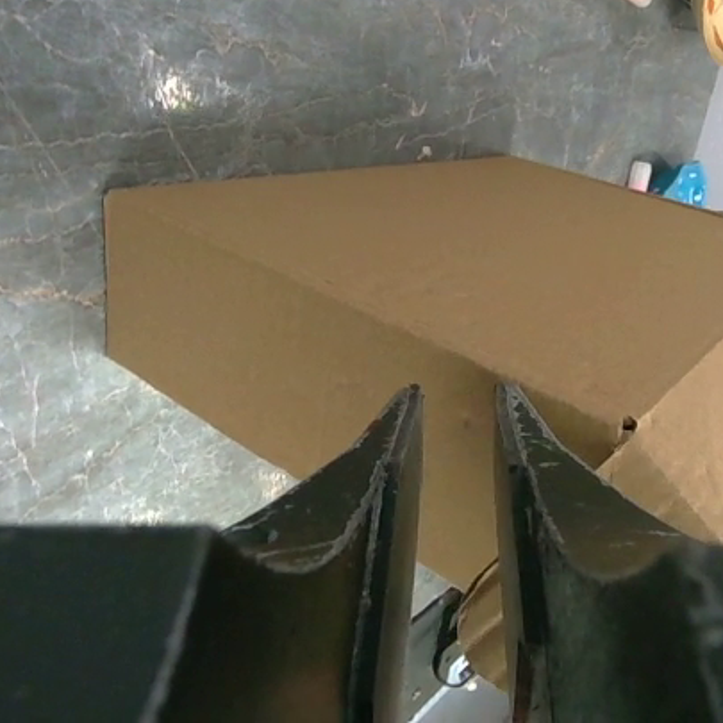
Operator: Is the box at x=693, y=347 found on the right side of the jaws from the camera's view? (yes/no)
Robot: yes
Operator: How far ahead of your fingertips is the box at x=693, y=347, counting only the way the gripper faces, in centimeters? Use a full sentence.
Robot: The approach depth from the fingertips to the box at x=693, y=347 is about 2.2 centimeters.
